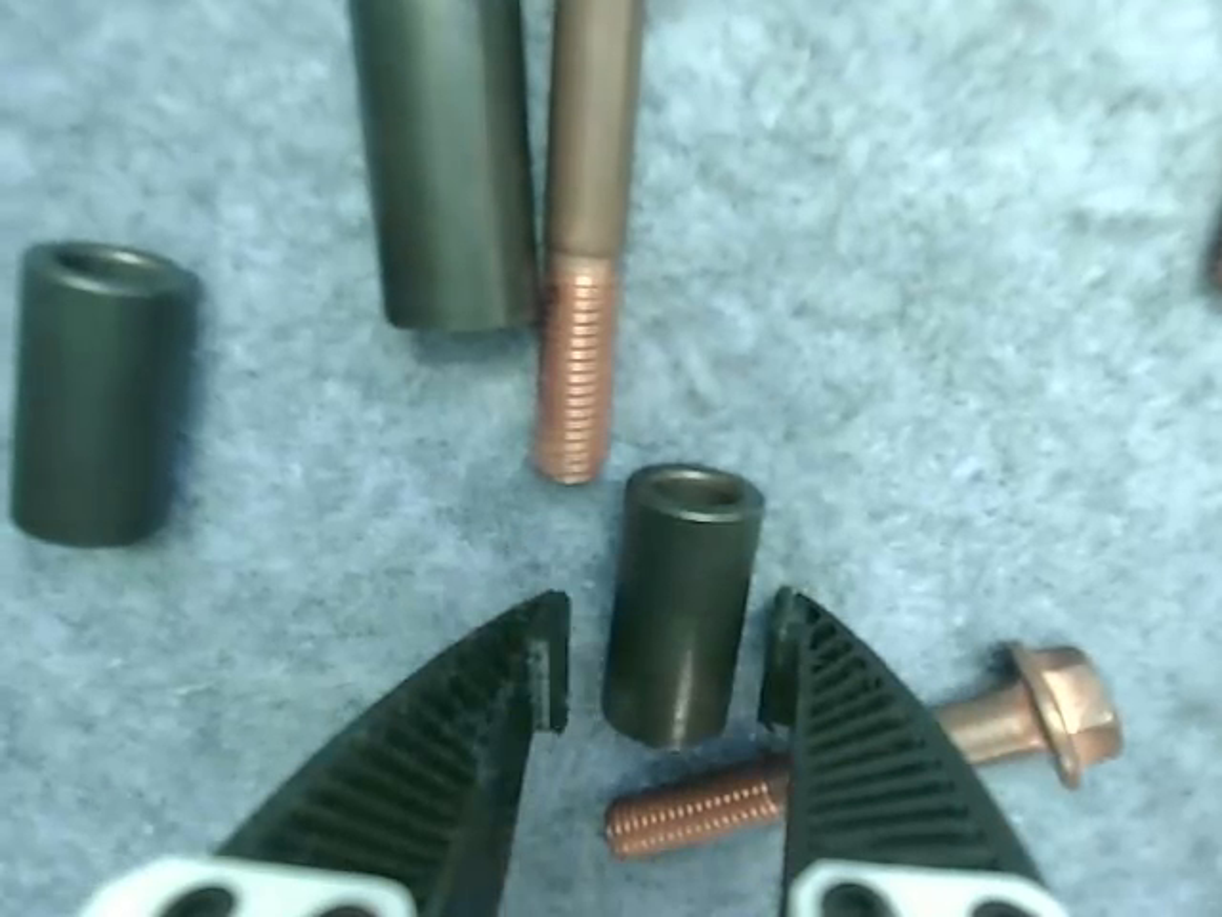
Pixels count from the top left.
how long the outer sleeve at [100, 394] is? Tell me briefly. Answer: 3.6 centimetres or so.
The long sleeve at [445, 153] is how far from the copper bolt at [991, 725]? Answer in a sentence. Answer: It's about 10.0 centimetres.
